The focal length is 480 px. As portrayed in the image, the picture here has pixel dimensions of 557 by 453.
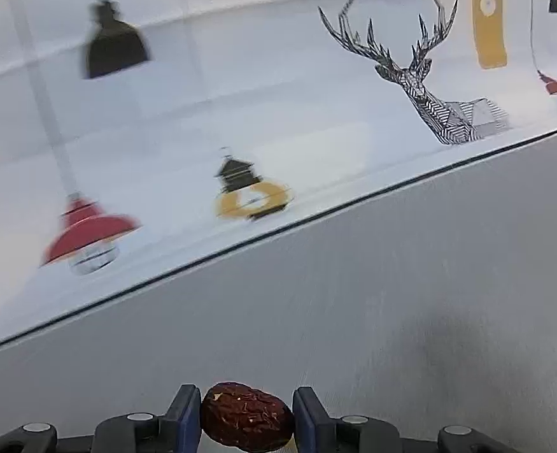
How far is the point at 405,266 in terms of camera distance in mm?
346

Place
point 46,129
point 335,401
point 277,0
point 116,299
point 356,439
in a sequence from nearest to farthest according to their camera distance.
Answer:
point 356,439 < point 335,401 < point 116,299 < point 46,129 < point 277,0

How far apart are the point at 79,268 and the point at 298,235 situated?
0.560 ft

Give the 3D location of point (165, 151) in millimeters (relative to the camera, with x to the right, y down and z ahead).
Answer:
(-97, -66, 398)

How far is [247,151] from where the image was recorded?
1.373ft

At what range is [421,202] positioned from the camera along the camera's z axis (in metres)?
0.394

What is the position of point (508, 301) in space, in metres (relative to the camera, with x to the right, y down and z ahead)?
(0.175, 0.052, 0.325)

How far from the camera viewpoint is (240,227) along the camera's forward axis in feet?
1.209

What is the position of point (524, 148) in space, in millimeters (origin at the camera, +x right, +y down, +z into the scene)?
(266, -91, 461)

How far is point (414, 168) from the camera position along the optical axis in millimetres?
425

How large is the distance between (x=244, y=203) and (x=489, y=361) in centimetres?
22.5

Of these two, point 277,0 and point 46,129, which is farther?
point 277,0

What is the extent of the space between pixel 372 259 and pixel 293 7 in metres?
0.246

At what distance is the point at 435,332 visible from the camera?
0.306 m

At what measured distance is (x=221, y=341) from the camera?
300 mm

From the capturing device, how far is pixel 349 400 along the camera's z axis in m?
0.273

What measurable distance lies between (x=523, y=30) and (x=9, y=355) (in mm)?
691

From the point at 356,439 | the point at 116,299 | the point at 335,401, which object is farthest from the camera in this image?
the point at 116,299

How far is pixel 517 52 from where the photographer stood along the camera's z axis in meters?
0.558

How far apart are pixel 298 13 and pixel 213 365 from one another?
1.065 feet

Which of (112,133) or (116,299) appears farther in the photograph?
(112,133)

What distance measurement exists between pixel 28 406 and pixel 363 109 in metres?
0.395
